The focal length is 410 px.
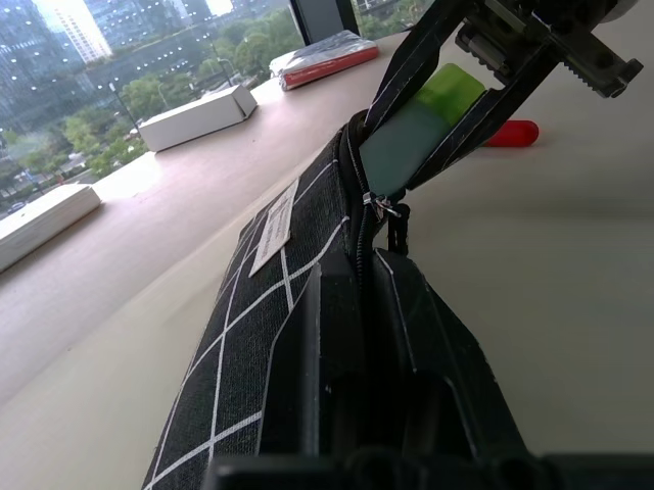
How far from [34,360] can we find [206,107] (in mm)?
370

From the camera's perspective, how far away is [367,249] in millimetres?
109

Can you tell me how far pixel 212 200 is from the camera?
344mm

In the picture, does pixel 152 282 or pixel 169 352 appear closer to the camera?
pixel 169 352

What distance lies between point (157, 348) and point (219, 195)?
6.71 inches

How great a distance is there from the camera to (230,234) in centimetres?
28.0

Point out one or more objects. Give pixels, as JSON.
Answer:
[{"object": "red marker", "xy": [510, 132]}]

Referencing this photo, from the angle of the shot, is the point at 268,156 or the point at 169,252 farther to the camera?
the point at 268,156

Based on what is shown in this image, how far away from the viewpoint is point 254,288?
14.5cm

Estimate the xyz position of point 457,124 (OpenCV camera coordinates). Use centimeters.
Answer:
(5.1, -4.8, 15.6)

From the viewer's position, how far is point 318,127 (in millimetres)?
384

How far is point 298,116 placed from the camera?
44.3cm

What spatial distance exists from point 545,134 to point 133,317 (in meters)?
0.258

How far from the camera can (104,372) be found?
0.206 m

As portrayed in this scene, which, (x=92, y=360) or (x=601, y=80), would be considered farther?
(x=92, y=360)

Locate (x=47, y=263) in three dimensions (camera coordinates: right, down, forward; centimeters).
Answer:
(-26.0, 1.5, 37.6)

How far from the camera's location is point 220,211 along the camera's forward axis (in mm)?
319

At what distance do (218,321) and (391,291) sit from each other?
3.76 inches
